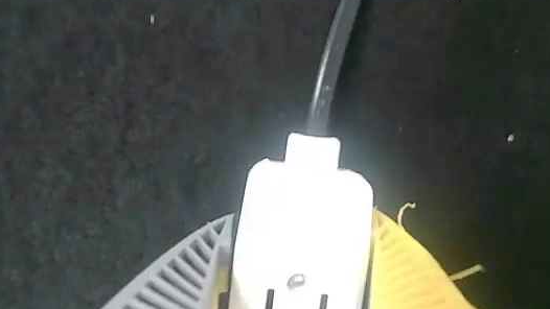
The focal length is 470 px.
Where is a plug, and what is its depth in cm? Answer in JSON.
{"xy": [301, 255], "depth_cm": 10.3}
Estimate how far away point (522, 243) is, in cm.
12.2
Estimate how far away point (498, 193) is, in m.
0.12
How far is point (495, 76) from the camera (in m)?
0.11
